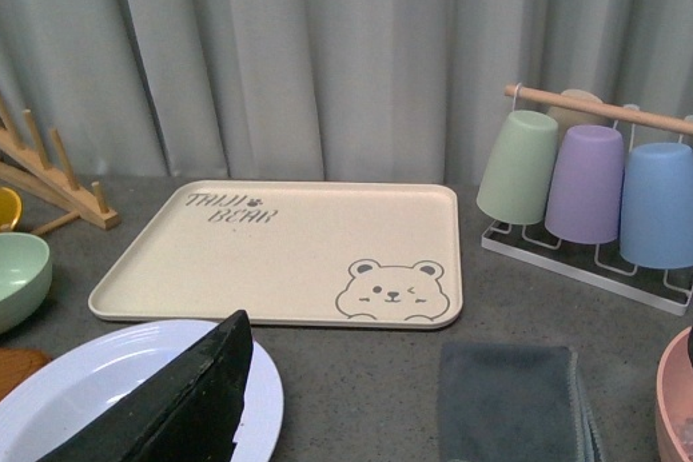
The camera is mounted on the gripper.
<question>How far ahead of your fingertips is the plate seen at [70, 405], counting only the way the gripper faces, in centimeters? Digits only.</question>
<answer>20.1</answer>
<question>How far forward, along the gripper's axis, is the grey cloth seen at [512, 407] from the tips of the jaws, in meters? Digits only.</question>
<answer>0.214</answer>
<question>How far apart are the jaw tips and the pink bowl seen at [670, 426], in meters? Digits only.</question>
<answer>0.286</answer>
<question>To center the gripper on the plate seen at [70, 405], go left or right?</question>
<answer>left</answer>
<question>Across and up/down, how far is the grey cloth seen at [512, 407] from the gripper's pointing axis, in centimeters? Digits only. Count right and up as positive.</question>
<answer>[6.9, -28.9]</answer>
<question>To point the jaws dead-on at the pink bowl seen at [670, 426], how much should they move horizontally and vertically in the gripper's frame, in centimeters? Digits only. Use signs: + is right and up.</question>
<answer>[14.6, -20.7]</answer>
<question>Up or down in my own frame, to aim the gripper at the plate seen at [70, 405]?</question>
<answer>down</answer>
